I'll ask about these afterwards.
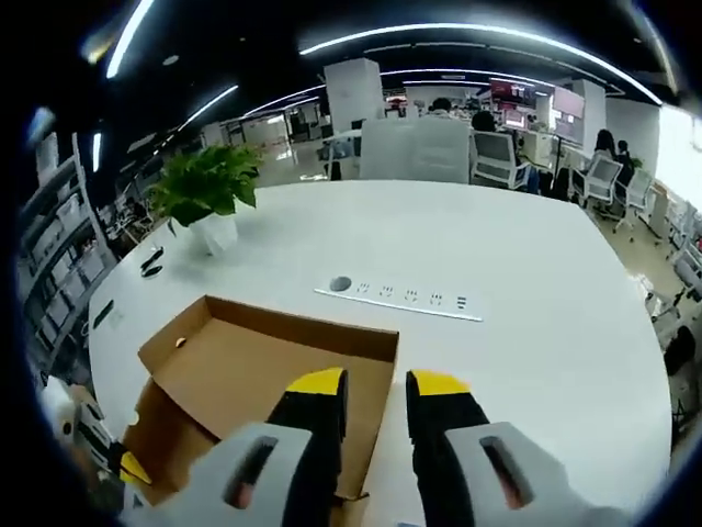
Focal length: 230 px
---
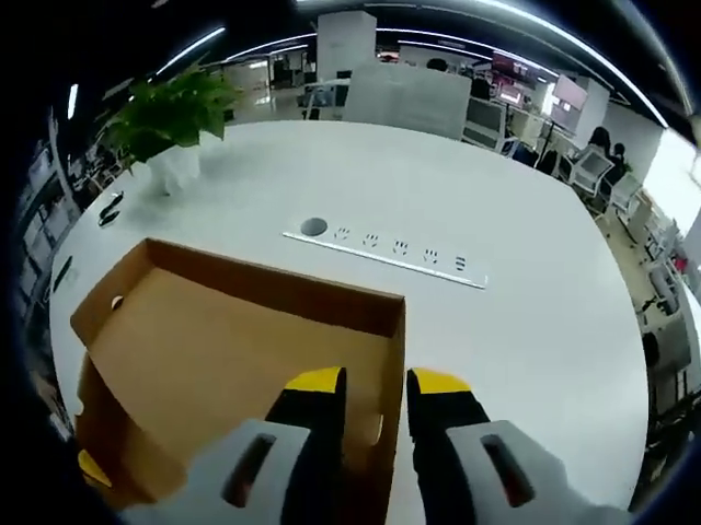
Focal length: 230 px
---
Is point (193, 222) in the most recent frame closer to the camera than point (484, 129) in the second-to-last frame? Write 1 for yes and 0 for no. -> 1
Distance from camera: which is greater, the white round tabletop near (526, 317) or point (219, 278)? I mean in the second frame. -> the white round tabletop near (526, 317)
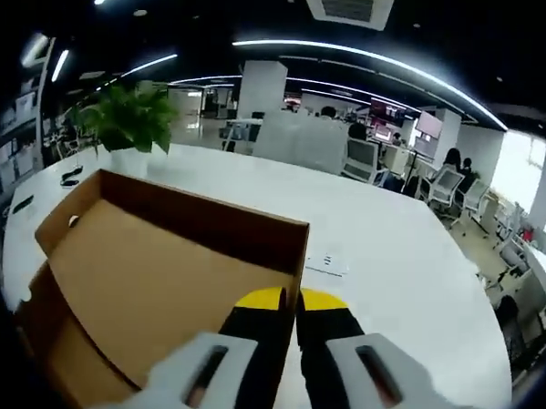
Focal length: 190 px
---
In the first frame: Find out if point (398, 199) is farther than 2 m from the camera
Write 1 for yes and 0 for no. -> 0
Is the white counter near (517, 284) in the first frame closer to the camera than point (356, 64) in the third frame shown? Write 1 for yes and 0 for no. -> 1
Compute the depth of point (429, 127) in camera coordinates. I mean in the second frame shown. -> approximately 0.699 m
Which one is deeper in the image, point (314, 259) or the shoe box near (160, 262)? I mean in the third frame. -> point (314, 259)
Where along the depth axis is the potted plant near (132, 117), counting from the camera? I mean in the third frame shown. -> approximately 0.415 m
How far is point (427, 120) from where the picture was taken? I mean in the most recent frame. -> approximately 2.173 m
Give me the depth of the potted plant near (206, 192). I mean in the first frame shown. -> approximately 0.463 m
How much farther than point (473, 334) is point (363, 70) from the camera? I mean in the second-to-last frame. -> approximately 0.419 m
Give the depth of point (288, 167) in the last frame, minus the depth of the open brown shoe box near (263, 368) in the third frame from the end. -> 0.651 m
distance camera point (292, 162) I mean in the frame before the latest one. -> approximately 0.481 m
